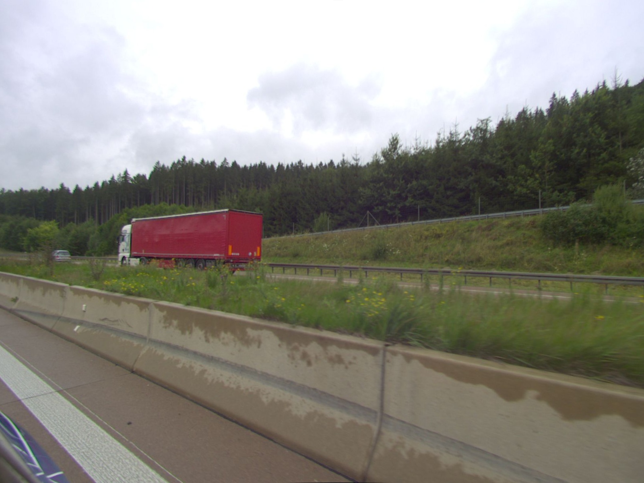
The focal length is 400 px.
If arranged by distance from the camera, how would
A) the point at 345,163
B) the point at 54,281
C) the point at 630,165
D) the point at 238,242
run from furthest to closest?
1. the point at 345,163
2. the point at 630,165
3. the point at 238,242
4. the point at 54,281

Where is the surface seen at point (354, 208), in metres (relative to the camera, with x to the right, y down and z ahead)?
(3.79, -3.64, 45.87)

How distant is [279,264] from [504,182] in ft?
80.3

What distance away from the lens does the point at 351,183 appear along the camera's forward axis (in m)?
48.5

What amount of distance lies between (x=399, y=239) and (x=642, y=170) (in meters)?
18.7

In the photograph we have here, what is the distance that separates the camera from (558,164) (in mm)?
34993

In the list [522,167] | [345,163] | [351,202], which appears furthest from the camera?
[345,163]

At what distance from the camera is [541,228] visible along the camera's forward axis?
25626mm

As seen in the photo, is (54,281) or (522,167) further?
(522,167)

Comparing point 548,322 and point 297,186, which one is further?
point 297,186

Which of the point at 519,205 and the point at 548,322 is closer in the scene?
the point at 548,322

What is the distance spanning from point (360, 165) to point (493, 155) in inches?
605

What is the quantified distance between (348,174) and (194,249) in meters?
26.5

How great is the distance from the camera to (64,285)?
779cm

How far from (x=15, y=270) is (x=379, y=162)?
122 ft

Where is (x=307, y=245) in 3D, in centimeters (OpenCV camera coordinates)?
(-137, 40, 3938)

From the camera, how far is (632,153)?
3011cm

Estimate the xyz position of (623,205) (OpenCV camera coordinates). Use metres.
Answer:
(17.87, -2.07, 22.97)

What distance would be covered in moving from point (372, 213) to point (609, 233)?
24.4 meters

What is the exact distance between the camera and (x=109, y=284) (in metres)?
8.25

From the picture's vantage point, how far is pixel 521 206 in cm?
3610

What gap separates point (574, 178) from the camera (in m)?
34.1

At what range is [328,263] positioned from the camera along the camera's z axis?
1343 inches
